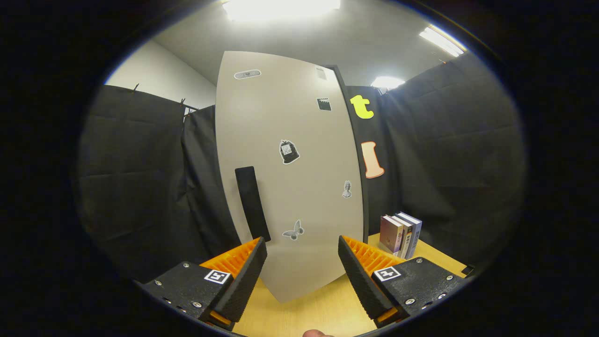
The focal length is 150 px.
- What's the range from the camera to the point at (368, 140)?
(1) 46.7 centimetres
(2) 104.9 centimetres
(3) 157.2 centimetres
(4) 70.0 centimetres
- 2
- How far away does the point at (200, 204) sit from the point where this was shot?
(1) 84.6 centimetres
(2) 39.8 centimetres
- 1
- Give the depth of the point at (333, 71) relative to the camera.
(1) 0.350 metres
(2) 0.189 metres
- 1
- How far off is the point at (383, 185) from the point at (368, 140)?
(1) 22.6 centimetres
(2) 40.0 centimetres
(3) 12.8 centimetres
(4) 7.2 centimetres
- 2
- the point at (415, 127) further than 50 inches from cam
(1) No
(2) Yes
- 1
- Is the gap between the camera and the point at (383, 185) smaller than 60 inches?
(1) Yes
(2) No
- 1
